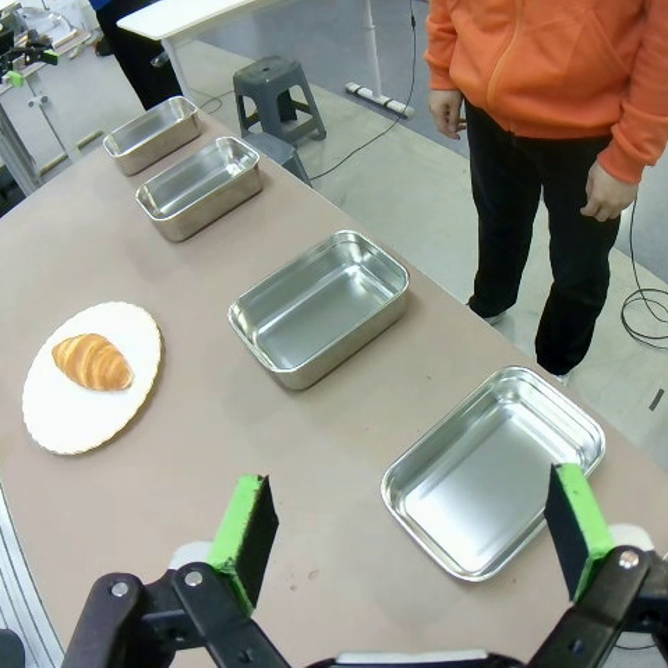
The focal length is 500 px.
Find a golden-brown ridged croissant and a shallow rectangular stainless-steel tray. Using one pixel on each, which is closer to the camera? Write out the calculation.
Golden-brown ridged croissant: at (87, 357), depth ~ 54.6 cm
Shallow rectangular stainless-steel tray: at (469, 490), depth ~ 45.3 cm
Compare the depths: 45.3 < 54.6
Answer: shallow rectangular stainless-steel tray
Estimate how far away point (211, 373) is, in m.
0.558
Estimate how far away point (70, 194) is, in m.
0.823
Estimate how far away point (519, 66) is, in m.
0.637
